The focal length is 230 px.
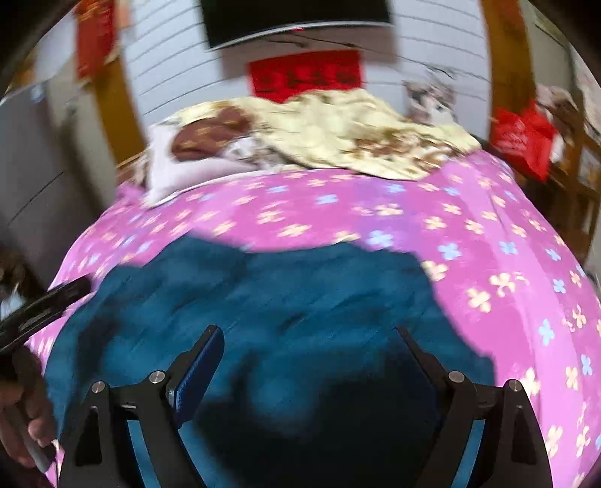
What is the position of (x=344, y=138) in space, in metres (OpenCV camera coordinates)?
(0.143, -0.443, 0.706)

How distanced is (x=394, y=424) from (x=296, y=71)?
3.650ft

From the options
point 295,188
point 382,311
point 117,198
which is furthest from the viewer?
point 117,198

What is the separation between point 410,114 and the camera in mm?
761

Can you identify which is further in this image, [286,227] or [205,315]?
[286,227]

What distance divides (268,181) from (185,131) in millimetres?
327

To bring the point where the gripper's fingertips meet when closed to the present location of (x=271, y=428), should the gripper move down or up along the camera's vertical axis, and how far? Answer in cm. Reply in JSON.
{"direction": "down", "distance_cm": 6.7}

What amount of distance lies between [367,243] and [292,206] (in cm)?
18.3

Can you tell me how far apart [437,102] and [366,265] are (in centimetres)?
101.5

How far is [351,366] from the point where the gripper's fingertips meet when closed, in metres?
0.054

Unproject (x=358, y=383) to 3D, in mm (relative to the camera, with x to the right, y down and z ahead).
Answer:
(38, 79, 142)

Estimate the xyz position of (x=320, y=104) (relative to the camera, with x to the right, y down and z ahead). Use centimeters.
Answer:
(6.6, -61.8, 72.5)

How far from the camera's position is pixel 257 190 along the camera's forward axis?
53.2 cm

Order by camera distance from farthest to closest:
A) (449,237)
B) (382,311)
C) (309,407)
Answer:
(449,237)
(382,311)
(309,407)

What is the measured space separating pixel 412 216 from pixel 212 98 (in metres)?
1.020

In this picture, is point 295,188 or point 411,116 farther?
point 411,116

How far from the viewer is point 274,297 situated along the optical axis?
0.668 feet

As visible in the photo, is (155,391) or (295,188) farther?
(295,188)

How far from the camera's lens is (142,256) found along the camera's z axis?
42.3 centimetres

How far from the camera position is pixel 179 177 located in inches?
23.64

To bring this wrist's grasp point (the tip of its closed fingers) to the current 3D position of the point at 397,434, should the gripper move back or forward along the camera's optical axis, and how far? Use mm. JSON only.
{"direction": "back", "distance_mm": 22}

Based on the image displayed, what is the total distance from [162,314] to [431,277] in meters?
0.328

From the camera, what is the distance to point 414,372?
8.0 centimetres

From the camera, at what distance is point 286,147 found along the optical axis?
0.606 meters

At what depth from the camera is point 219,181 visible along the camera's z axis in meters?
0.630

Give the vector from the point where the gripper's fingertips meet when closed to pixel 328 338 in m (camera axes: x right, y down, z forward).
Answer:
(0.019, 0.019, 0.044)

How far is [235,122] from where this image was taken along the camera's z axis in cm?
58.3
